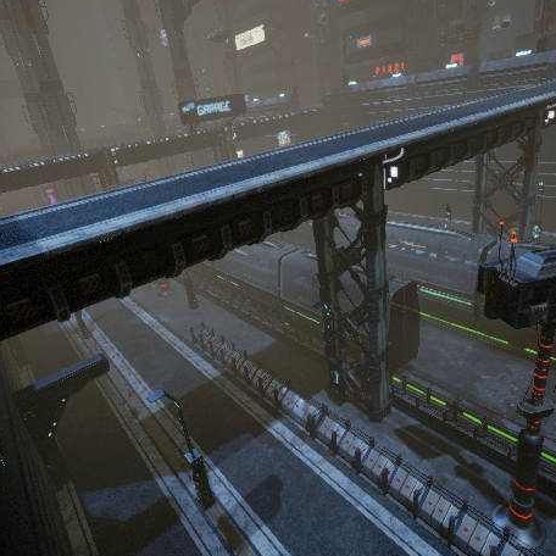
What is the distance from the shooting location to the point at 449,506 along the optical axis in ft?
44.7

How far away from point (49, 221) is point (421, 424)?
16.5 meters

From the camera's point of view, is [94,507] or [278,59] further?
[278,59]

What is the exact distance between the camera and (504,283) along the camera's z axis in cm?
968

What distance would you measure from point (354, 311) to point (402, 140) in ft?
25.8

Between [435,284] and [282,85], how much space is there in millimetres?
57805

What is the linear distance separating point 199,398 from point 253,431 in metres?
3.92

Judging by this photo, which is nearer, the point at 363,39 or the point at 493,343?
the point at 493,343

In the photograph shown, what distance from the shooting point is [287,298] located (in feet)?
83.8

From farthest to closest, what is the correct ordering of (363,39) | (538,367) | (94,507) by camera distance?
1. (363,39)
2. (94,507)
3. (538,367)

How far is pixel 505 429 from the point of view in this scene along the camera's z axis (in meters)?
17.5

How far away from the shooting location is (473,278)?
2467 cm

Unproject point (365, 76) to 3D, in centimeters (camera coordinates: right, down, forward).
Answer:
(1235, -2902, 5565)

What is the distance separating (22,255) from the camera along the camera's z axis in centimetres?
614

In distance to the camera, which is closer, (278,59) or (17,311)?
(17,311)

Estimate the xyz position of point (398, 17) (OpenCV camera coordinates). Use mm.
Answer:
(14508, -31796, 47278)

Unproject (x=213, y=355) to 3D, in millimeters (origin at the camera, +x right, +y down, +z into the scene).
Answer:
(-3918, 4612, 23523)

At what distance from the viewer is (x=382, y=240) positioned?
14.8 metres

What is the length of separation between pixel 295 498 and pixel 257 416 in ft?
15.0

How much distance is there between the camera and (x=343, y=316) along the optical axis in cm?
1714

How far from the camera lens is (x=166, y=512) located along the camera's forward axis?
15.1 meters

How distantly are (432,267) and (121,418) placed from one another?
2132cm

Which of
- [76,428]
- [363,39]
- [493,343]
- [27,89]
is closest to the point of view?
[76,428]
